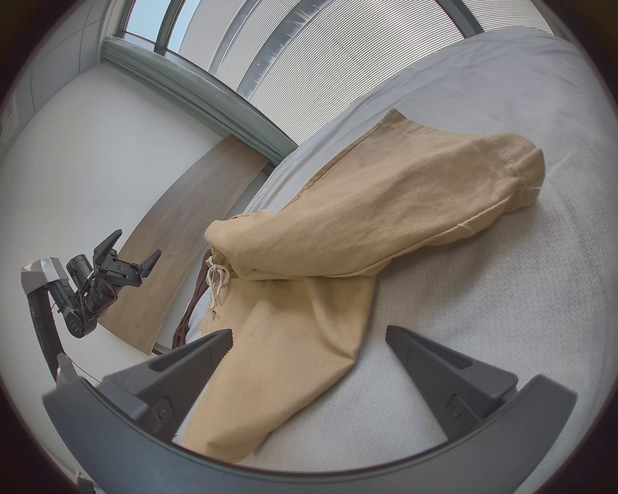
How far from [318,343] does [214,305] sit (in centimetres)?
26.4

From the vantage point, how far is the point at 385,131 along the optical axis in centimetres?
18.1

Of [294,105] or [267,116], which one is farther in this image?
[267,116]

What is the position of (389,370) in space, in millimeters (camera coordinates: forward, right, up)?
(62, 38, -58)

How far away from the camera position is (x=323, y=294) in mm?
114

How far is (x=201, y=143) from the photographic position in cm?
100.5

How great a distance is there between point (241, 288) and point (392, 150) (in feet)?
0.919

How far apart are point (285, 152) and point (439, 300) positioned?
133.4 centimetres

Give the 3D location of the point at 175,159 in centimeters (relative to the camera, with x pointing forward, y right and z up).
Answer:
(86.5, -90.9, 59.9)

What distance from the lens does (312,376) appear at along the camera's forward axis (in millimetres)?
87

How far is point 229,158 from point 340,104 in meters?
0.844

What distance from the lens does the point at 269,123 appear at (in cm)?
98.9

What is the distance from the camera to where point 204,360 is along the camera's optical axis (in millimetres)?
60

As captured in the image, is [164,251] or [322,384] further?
[164,251]

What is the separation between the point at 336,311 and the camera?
104 millimetres

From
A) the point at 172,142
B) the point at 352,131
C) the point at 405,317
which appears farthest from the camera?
the point at 172,142

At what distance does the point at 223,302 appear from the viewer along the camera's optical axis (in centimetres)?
27.5

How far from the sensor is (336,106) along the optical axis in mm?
859

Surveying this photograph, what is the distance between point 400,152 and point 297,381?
214 millimetres

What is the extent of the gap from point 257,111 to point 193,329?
1.386 m

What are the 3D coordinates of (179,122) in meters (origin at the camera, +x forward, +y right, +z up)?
(0.904, -1.013, 0.977)

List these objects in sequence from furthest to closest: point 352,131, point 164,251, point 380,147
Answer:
point 164,251 > point 352,131 > point 380,147

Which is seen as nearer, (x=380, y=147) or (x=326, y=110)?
(x=380, y=147)
